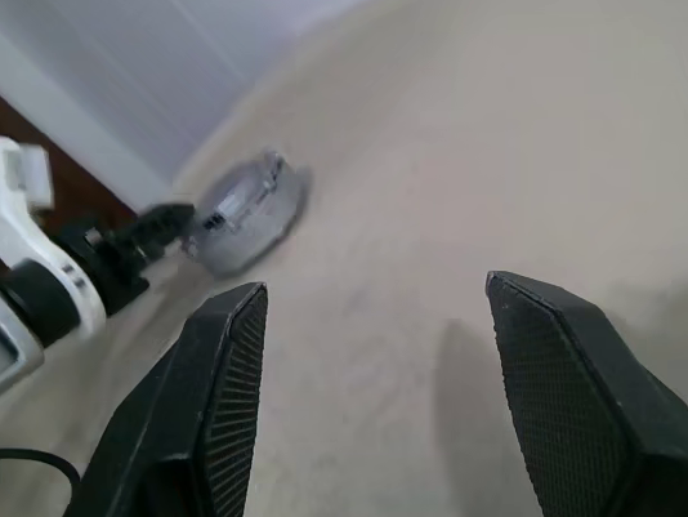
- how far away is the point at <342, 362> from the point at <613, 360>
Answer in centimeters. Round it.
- approximately 14 centimetres
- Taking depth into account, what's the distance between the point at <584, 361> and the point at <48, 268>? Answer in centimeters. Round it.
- approximately 29 centimetres
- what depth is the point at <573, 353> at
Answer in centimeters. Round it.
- approximately 7 centimetres
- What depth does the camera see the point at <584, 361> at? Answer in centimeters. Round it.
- approximately 7 centimetres
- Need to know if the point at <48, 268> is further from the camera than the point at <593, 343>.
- yep
